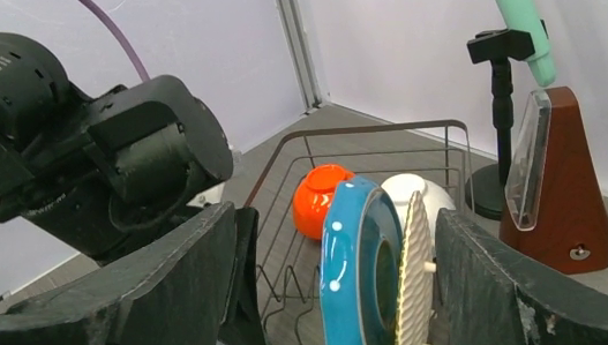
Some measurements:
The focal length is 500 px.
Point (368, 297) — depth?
37.6 cm

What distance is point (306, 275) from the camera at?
62.8 cm

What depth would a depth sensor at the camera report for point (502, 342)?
8.8 cm

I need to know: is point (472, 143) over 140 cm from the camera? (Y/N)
N

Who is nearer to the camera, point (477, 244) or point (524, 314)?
point (524, 314)

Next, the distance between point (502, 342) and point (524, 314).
1.4 cm

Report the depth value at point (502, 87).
56.0 cm

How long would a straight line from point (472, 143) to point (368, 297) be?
47.8 cm

